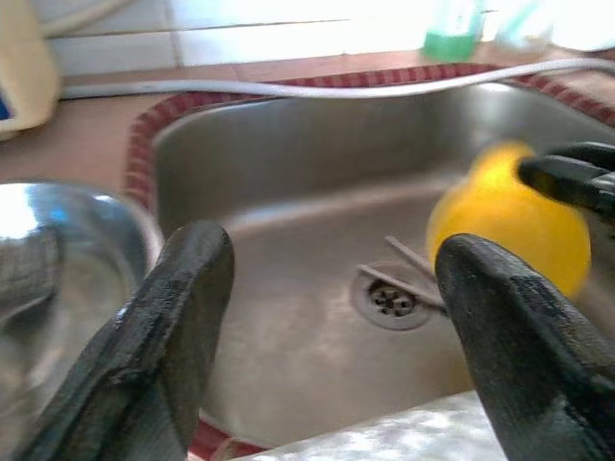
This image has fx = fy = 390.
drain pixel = (392, 302)
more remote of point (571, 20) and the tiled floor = not in view
